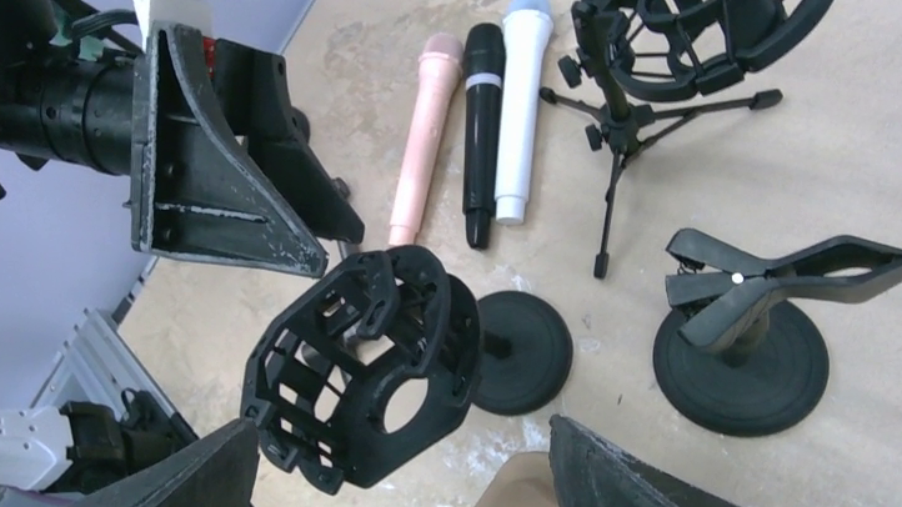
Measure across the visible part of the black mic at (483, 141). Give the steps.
Physical size ≈ 21.2 cm
Opposite edges: (483, 249), (485, 23)
Apparent size = sqrt((485 - 483)^2 + (249 - 23)^2) = 226 px
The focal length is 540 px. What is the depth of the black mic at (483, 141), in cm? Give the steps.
Depth = focal length * physical size / apparent size = 540 * 21.2 / 226 = 50.7 cm
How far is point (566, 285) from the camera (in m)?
0.456
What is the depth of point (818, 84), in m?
0.391
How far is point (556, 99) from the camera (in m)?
0.486
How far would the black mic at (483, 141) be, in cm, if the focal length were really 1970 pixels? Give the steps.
Depth = focal length * physical size / apparent size = 1970 * 21.2 / 226 = 184.8 cm
